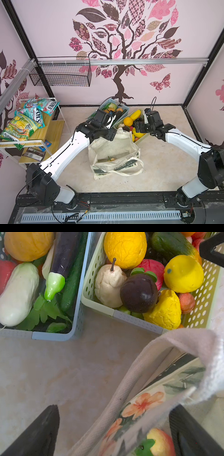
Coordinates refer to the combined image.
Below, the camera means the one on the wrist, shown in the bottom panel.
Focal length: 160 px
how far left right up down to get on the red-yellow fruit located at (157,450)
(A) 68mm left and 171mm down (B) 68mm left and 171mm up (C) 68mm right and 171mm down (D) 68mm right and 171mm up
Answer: (C)
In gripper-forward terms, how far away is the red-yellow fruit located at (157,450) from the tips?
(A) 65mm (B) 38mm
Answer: (A)
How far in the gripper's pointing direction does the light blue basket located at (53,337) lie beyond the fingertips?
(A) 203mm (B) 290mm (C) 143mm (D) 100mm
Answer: (C)
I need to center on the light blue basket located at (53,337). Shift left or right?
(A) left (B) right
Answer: (A)
